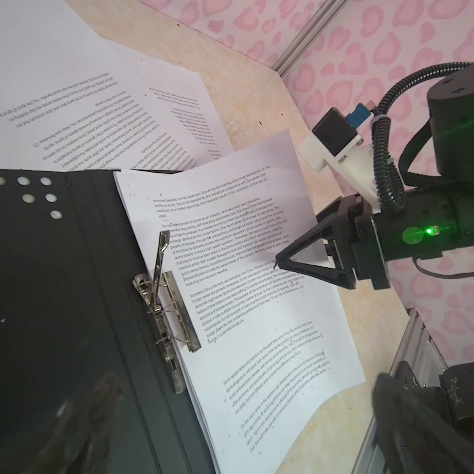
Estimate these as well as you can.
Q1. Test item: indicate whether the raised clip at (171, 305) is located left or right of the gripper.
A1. Left, as far as I can tell.

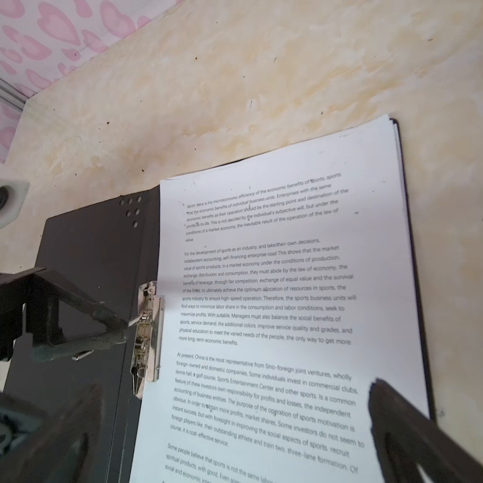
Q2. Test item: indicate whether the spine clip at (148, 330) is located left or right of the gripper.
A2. Left, as far as I can tell.

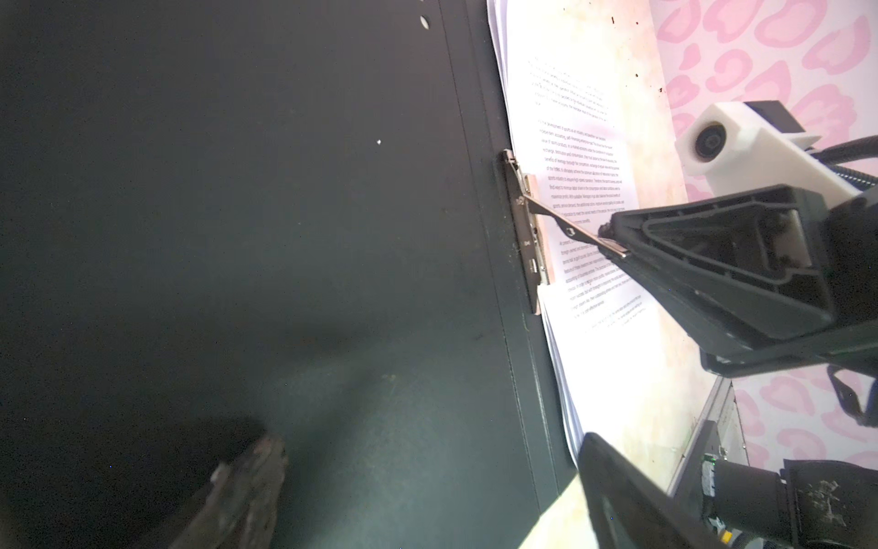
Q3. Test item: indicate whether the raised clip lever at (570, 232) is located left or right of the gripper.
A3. Right, as far as I can tell.

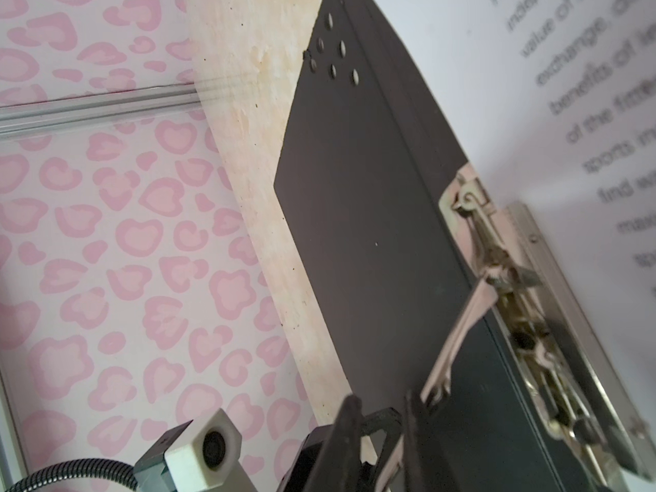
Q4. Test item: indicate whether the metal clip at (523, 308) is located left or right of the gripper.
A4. Right, as far as I can tell.

